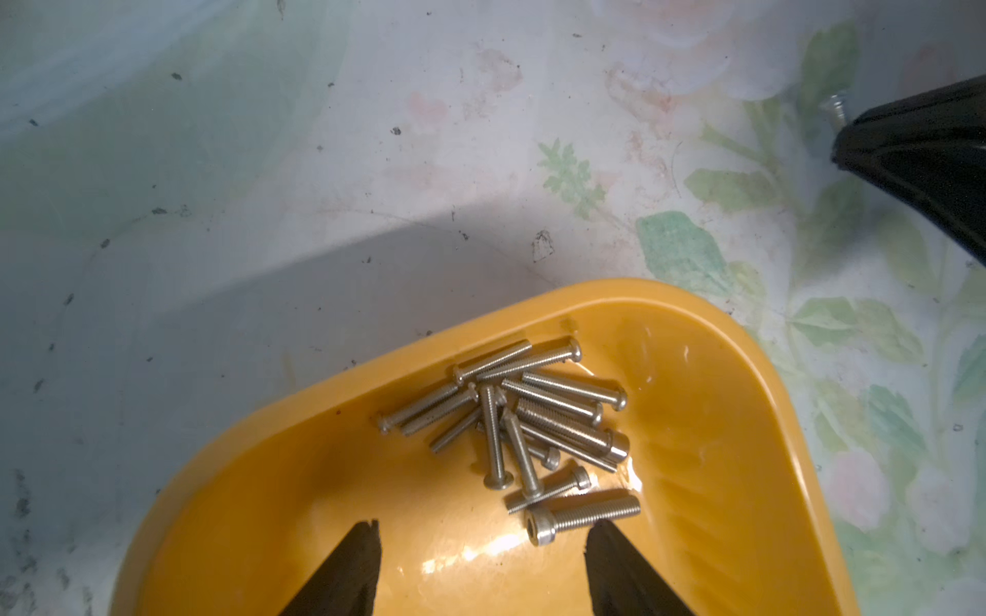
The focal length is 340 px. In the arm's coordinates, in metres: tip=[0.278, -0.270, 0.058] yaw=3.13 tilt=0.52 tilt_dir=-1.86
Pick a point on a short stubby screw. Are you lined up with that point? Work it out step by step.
Short stubby screw: pixel (470, 370)
Where the gripper would land: (465, 468)
Offset right in the picture ~ 0.002 m
Offset up in the picture ~ 0.037 m
Picture right, in the arm's axes = (cos(yaw), sin(yaw)) = (cos(3.13), sin(3.13)) = (-1.000, 0.012)
Picture up, in the arm's axes = (-sin(yaw), cos(yaw)) = (-0.012, -1.000)
Move = offset right * picture right + offset up * picture up = 0.002 * (-1.000, 0.012) + 0.037 * (-0.012, -1.000) = (-0.002, -0.037) m
Goal = tip + move = (0.278, -0.270) + (-0.002, -0.037) = (0.276, -0.307) m
Length of the move = sqrt((-0.002)**2 + (-0.037)**2) = 0.037 m
Lined up (within 0.02 m)? 0.037 >= 0.02, so no
